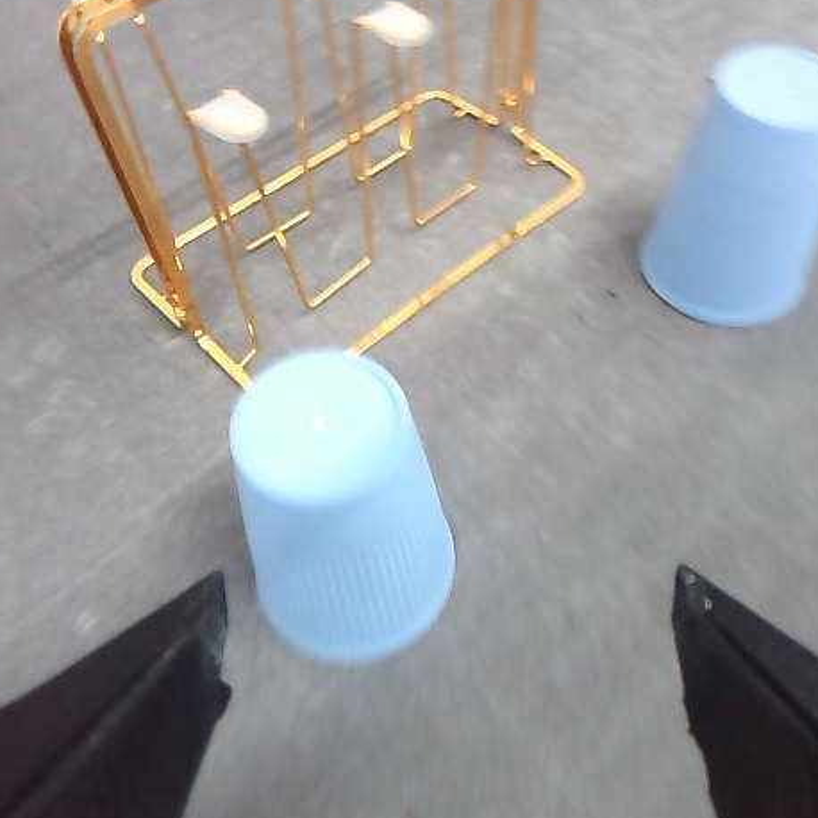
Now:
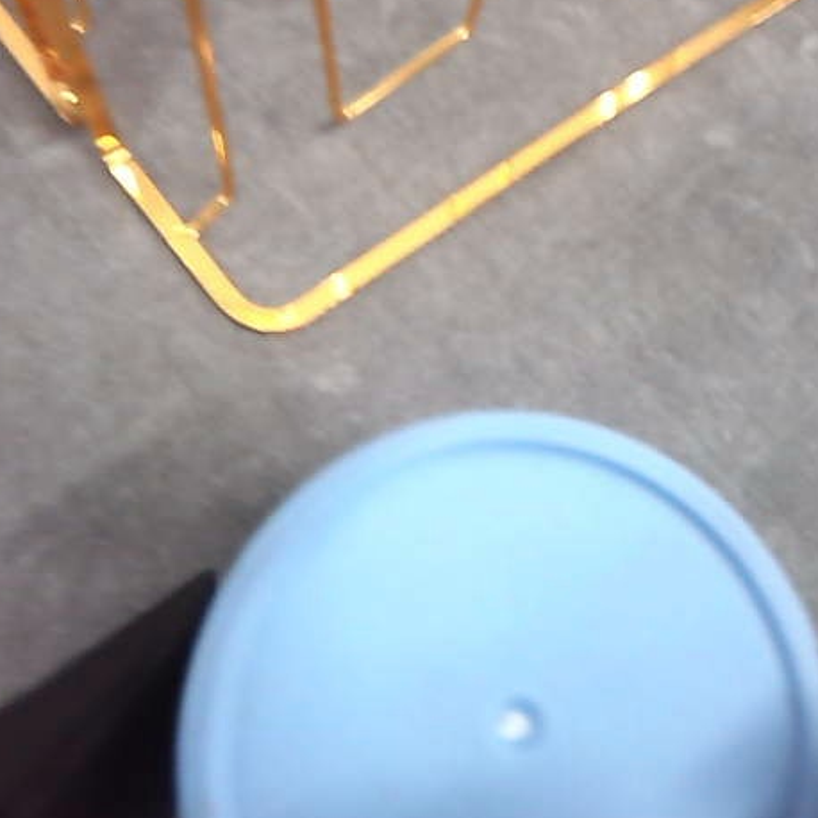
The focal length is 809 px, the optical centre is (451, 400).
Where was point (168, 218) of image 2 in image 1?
[229, 363]
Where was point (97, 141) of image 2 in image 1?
[194, 333]
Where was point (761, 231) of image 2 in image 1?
[529, 330]
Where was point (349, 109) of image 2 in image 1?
[312, 303]
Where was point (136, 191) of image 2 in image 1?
[214, 353]
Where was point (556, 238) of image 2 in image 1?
[421, 347]
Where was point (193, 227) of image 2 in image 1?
[241, 365]
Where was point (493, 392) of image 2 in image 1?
hidden
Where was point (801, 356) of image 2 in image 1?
[551, 386]
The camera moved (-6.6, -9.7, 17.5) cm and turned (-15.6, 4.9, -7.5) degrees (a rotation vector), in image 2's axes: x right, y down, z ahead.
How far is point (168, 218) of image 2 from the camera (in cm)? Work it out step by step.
Match in image 1: (229, 363)
Lens distortion: small
Without the rotation = (229, 363) rotated by (15.6, -4.9, 7.5) degrees = (160, 93)
Shift in y = 93 − 218 = -125 px
Pixels from centre = 93 − 400 = -307 px
Depth = (focal length × move down − pixels from centre × move ahead) / shift = (809 × (-9.7) − (-307) × 17.5) / (-125) = (-7847.3 − (-5372.5)) / (-125) = -2474.8 / (-125) = 19.8 cm
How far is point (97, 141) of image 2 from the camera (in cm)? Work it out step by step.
Match in image 1: (194, 333)
Lens distortion: small
Without the rotation = (194, 333) rotated by (15.6, -4.9, 7.5) degrees = (122, 52)
Shift in y = 52 − 141 = -89 px
Pixels from centre = 52 − 400 = -348 px
Depth = (focal length × move down − pixels from centre × move ahead) / shift = (809 × (-9.7) − (-348) × 17.5) / (-89) = (-7847.3 − (-6090)) / (-89) = -1757.3 / (-89) = 19.7 cm
